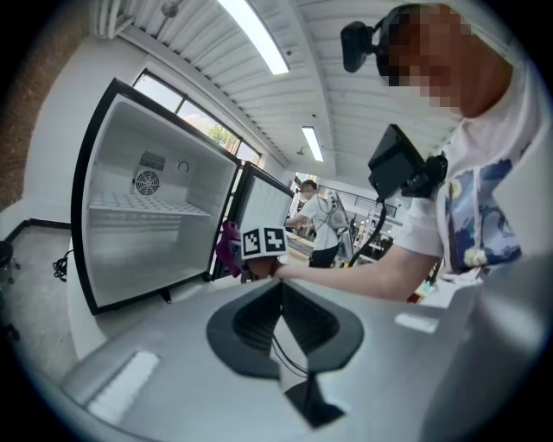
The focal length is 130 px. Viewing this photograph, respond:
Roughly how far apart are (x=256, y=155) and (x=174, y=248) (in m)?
3.917

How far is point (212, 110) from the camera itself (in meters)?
1.992

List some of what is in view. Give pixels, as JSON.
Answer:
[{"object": "fan", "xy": [147, 182]}]

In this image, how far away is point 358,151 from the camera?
93.01 inches

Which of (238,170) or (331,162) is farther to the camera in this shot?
(331,162)

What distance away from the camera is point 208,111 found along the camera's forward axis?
6.755 feet

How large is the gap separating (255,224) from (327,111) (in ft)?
6.524

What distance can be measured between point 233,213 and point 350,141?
2785 millimetres

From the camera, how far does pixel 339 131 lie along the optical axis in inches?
79.61

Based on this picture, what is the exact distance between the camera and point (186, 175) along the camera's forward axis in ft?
1.355

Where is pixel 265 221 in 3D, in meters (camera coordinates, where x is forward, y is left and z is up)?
(0.579, 0.056, -0.018)

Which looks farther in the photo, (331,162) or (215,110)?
(331,162)

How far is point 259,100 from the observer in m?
1.852

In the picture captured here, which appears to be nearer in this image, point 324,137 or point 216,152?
point 216,152

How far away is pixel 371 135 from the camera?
67.87 inches

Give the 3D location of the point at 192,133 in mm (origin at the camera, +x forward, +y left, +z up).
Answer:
(215, 179, 176)

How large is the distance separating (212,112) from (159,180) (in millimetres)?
2888

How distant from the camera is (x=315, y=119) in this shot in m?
1.963
